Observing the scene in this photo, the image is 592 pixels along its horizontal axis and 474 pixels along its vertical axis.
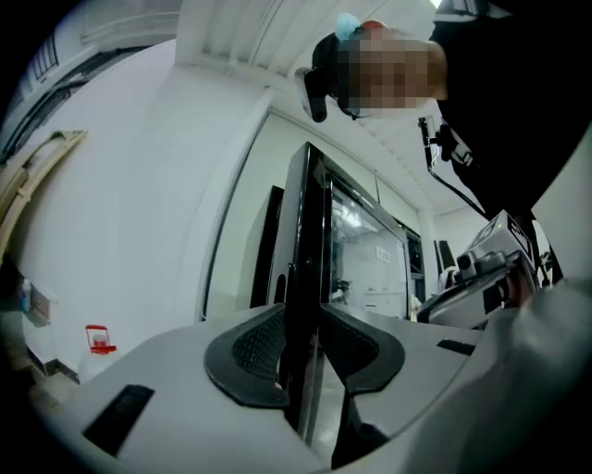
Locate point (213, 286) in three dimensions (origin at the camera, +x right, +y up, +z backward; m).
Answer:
(-0.471, -0.279, -0.682)

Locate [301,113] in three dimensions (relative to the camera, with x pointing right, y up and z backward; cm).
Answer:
(3.7, 143.9, -131.8)

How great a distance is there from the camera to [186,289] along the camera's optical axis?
514mm

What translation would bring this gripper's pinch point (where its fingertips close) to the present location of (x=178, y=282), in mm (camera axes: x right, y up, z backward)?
(-548, -158, -394)

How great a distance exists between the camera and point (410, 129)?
1396 millimetres

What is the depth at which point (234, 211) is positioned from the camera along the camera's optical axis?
83.4 cm

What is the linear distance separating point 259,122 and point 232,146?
519mm

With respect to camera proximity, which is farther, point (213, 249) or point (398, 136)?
point (398, 136)

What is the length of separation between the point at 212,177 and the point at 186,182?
14.2cm

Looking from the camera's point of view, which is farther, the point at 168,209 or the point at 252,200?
the point at 252,200

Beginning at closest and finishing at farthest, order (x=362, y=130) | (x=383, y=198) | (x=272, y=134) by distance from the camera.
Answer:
(x=272, y=134), (x=362, y=130), (x=383, y=198)

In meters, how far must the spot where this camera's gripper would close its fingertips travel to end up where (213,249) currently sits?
0.77

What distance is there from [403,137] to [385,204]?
3.670ft

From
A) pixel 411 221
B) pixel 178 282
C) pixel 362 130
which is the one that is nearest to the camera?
pixel 178 282

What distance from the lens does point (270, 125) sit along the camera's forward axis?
1.13 metres

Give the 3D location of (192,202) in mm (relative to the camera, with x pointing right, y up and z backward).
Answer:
(-526, 171, -593)

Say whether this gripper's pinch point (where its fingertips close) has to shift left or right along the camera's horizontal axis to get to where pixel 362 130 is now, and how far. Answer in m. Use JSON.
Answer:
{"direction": "right", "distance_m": 0.840}

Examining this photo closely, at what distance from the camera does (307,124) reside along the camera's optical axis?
1.42 m

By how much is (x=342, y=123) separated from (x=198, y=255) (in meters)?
2.01

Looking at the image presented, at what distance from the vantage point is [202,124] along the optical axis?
0.67 metres

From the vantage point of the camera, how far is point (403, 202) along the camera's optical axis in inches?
92.50

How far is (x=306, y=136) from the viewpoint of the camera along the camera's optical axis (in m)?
1.34

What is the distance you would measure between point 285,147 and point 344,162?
81.6 cm

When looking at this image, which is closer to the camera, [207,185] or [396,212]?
[207,185]

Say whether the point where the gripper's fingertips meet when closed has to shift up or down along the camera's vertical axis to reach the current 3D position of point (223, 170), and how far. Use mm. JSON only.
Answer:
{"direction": "up", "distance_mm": 420}

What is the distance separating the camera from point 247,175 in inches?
36.35

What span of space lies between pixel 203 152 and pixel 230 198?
0.33m
